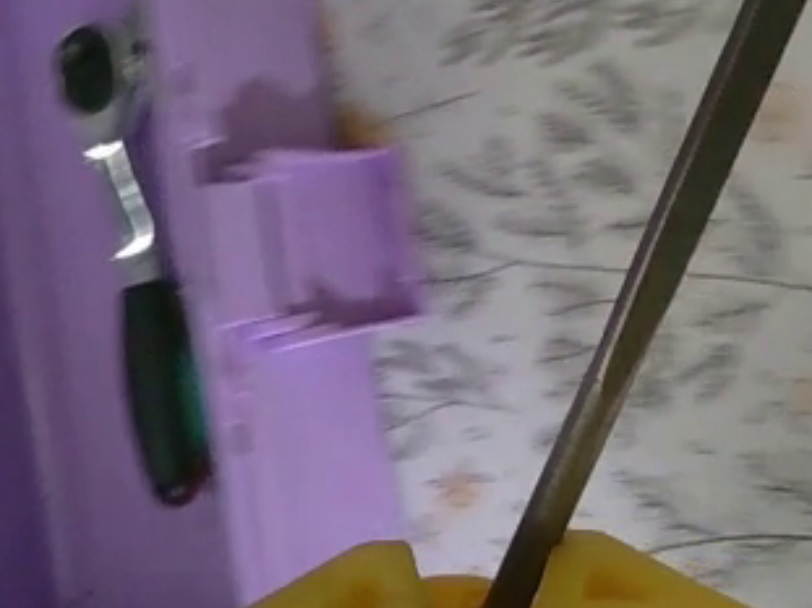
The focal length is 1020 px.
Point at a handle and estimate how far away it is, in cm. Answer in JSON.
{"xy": [163, 392], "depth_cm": 29.8}
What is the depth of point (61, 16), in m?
0.334
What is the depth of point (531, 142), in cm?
26.7
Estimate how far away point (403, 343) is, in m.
0.286
